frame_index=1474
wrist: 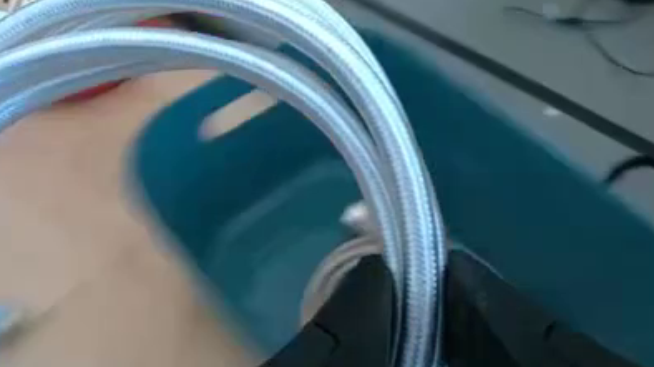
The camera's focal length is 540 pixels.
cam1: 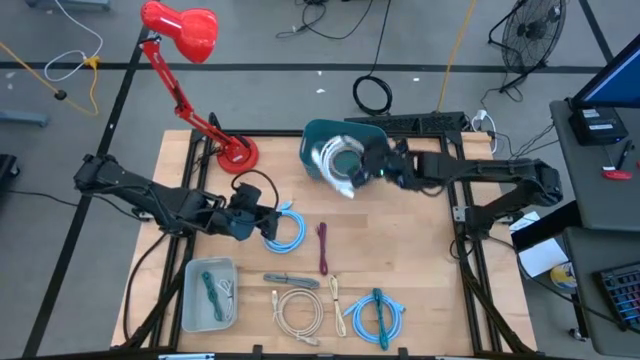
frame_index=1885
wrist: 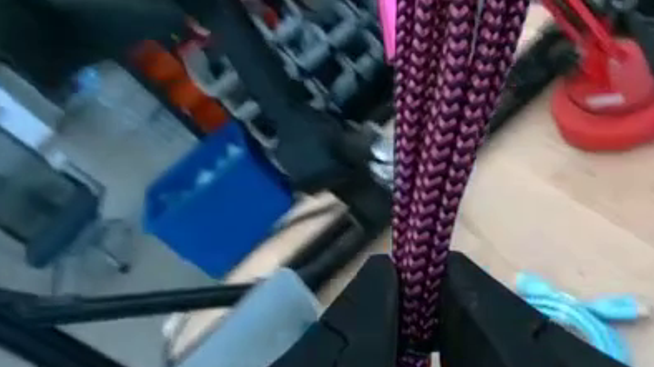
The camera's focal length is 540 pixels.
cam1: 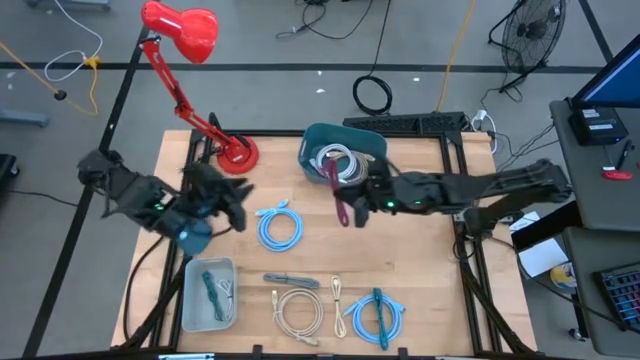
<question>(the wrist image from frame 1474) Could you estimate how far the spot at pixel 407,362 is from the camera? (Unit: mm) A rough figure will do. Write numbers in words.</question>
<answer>Ninety-five millimetres.</answer>
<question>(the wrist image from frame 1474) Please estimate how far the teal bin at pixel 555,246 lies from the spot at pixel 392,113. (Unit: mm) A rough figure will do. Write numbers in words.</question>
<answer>Two hundred forty-four millimetres.</answer>
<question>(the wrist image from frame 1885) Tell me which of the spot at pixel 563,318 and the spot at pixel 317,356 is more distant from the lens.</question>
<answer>The spot at pixel 563,318.</answer>
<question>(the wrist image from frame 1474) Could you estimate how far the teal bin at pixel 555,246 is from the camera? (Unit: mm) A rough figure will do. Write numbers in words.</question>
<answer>Three hundred six millimetres.</answer>
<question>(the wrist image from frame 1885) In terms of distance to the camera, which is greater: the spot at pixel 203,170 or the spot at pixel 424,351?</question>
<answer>The spot at pixel 203,170.</answer>
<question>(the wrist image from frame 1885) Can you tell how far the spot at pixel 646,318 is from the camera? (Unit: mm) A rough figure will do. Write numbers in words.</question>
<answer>Four hundred three millimetres.</answer>
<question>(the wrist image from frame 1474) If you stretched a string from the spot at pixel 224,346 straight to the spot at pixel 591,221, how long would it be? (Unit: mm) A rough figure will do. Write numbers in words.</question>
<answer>Two hundred thirty-two millimetres.</answer>
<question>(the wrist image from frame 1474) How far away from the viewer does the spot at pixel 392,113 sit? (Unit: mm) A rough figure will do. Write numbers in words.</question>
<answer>One hundred millimetres.</answer>
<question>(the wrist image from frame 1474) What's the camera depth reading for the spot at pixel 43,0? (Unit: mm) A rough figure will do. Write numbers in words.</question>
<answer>One hundred fourteen millimetres.</answer>
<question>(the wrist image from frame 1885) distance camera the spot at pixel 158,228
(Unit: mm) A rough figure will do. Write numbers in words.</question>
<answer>Two thousand two hundred seventy-seven millimetres.</answer>
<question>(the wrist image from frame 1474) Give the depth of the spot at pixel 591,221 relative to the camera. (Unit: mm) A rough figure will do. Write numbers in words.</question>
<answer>Two hundred eighty-two millimetres.</answer>
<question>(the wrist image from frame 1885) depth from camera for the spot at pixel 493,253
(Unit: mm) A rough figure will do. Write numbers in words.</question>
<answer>Five hundred thirty-eight millimetres.</answer>
